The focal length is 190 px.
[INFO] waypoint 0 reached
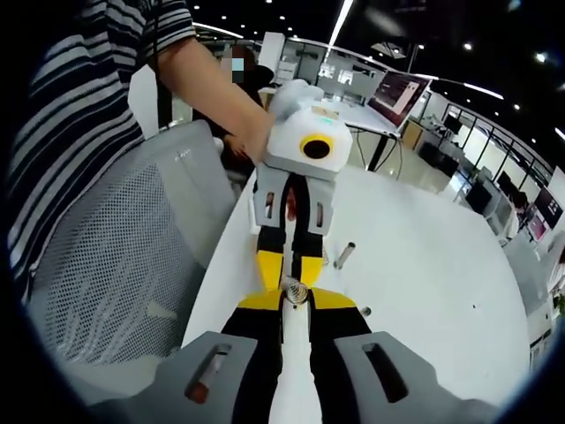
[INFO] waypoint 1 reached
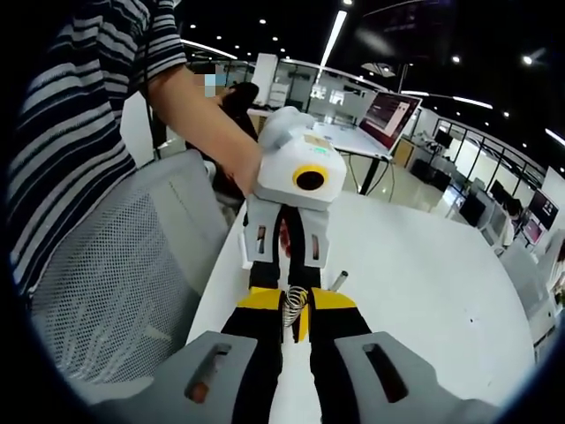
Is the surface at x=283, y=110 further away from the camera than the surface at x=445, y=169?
no

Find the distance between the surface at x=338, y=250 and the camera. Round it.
Roughly 15 in.

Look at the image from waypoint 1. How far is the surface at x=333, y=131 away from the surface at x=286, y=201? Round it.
It comes to 25 in.

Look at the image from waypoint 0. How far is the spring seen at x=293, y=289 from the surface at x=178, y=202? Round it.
Around 8 in, point to point.

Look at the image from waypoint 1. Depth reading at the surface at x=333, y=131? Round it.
The camera is 27 in from the surface at x=333, y=131.

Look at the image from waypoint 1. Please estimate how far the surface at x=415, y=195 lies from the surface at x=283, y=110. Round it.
Looks like 150 in.

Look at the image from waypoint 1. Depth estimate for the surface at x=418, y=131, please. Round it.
Its depth is about 174 in.

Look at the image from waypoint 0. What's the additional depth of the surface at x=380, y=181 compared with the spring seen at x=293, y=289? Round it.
My estimate is 17 in.

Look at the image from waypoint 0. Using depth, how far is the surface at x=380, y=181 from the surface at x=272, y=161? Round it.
~20 in

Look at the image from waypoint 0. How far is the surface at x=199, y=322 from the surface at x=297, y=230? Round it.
Around 7 in, point to point.

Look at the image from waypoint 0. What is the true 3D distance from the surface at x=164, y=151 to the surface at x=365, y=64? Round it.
Straight line: 230 in.

